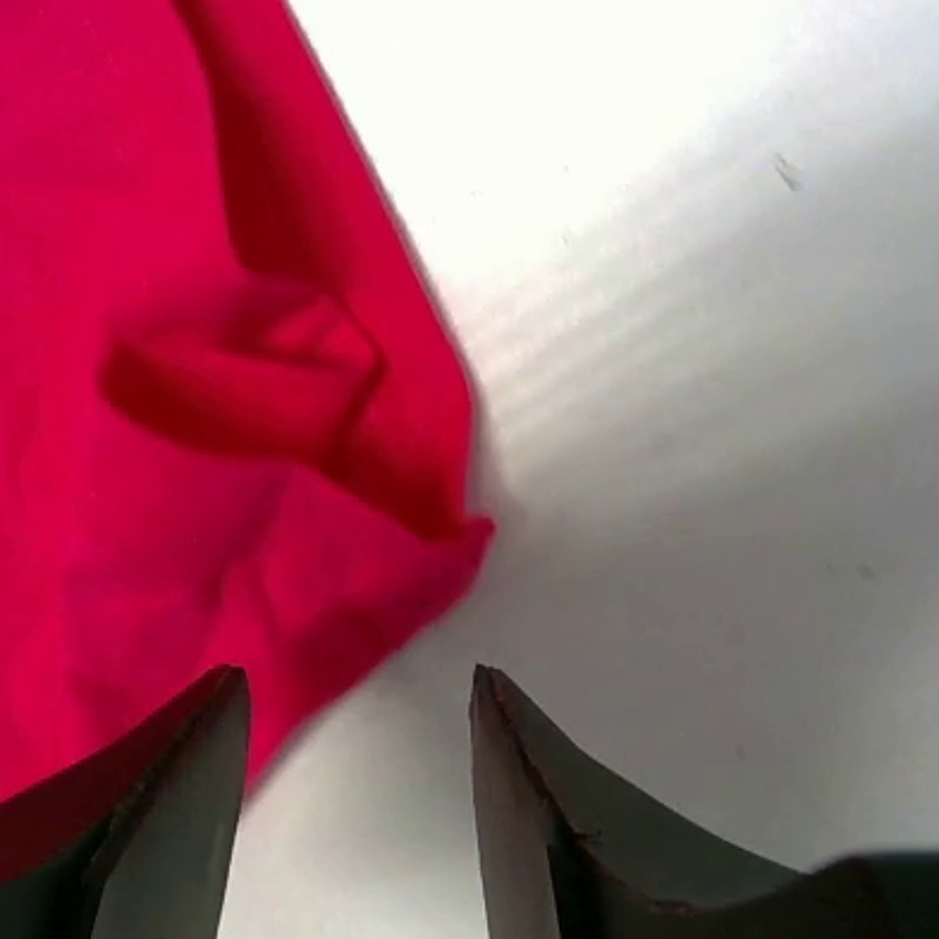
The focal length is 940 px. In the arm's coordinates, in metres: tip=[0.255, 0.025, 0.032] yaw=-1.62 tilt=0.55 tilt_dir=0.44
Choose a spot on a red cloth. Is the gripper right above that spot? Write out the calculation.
Red cloth: pixel (48, 383)
Going straight down, the gripper lands at: (391, 641)
Offset right in the picture ≈ -0.062 m
Offset up in the picture ≈ 0.042 m
Picture right, in the arm's axes = (cos(yaw), sin(yaw)) = (cos(-1.62), sin(-1.62)) = (-0.049, -0.999)
Picture up, in the arm's axes = (-sin(yaw), cos(yaw)) = (0.999, -0.049)
Move = offset right × picture right + offset up × picture up = -0.062 × (-0.049, -0.999) + 0.042 × (0.999, -0.049) = (0.045, 0.060) m
Goal = tip + move = (0.255, 0.025) + (0.045, 0.060) = (0.300, 0.085) m
Distance to move = √(0.045² + 0.060²) = 0.075 m
Lined up (within 0.02 m)? 0.075 ≥ 0.02, so no
